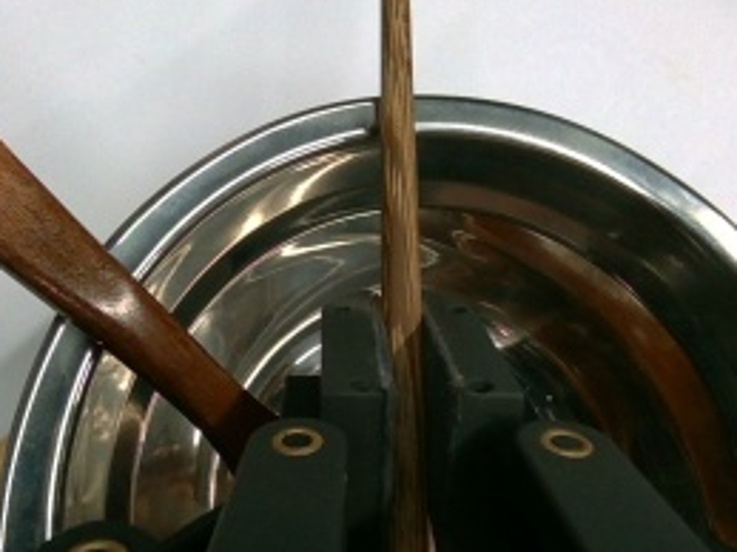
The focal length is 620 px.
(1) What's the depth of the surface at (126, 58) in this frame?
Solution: about 165 millimetres
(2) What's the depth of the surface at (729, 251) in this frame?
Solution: about 116 millimetres
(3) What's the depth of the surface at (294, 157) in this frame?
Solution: about 107 millimetres
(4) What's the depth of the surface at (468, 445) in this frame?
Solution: about 76 millimetres
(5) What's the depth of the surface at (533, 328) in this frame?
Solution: about 134 millimetres
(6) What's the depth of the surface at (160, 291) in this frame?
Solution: about 97 millimetres
